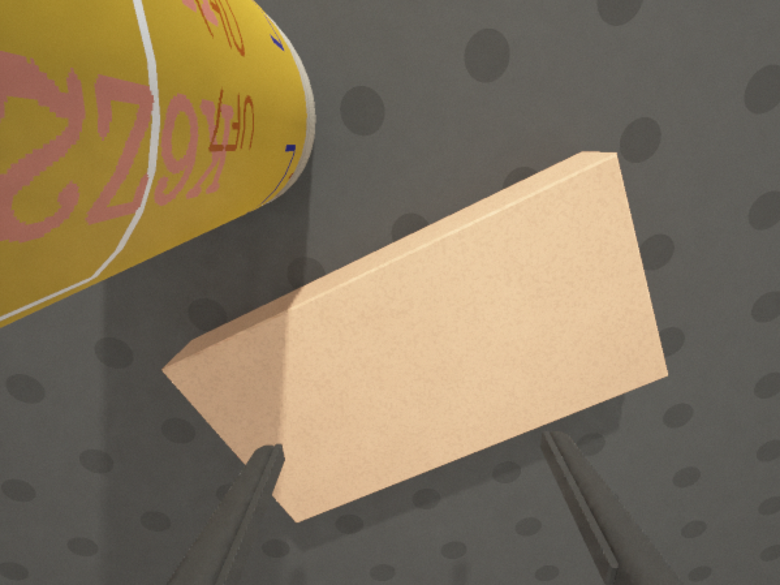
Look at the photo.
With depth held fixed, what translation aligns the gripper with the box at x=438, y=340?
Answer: About 1.0 centimetres right and 1.0 centimetres up.
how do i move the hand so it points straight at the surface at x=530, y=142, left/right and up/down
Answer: Move 4.5 centimetres right and 7.7 centimetres up.
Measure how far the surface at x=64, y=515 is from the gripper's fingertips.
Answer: I estimate 21.4 centimetres.
